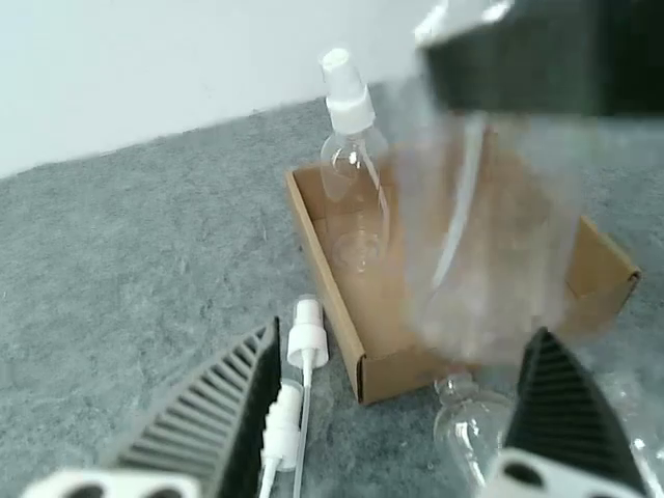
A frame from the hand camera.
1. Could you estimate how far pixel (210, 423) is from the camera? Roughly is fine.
~3 in
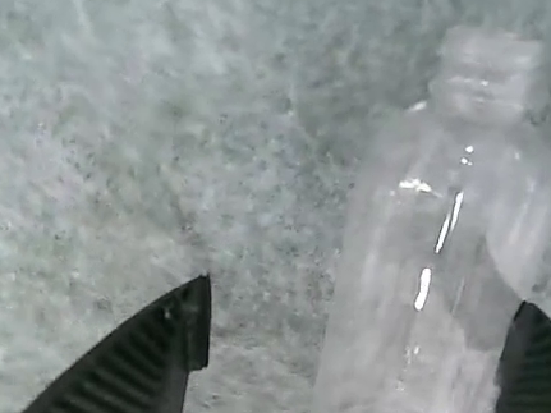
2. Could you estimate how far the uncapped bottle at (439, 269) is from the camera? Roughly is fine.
~6 in
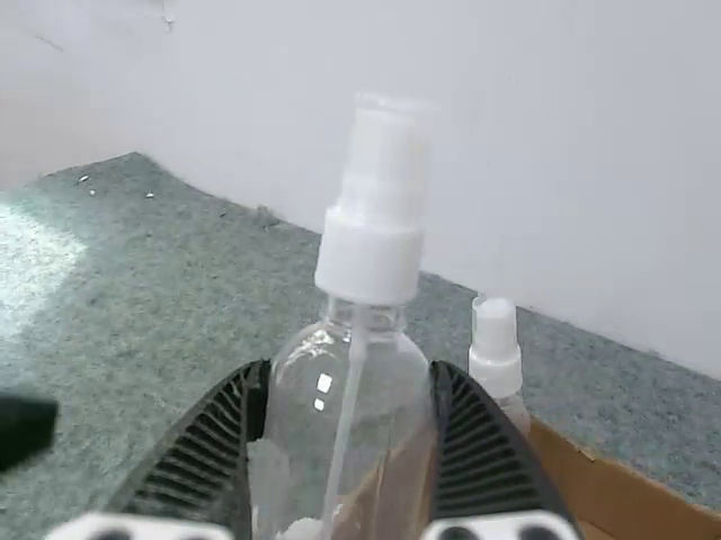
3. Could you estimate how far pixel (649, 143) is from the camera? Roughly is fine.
~17 in
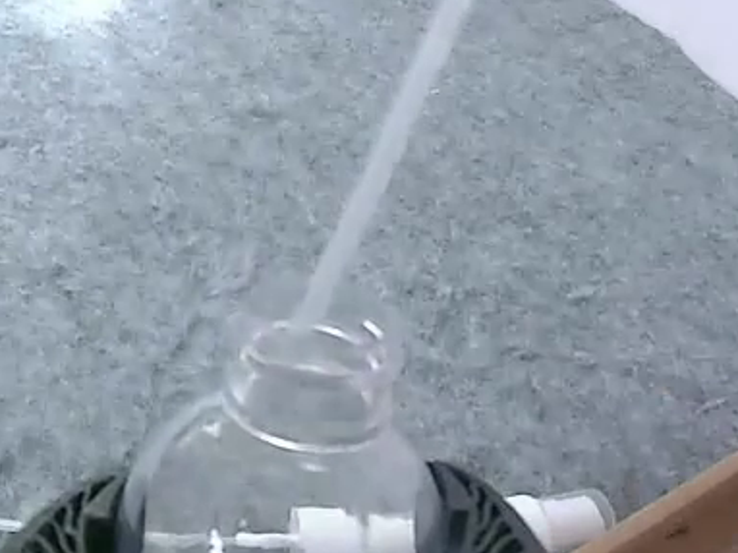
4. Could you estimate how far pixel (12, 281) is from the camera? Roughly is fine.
~11 in
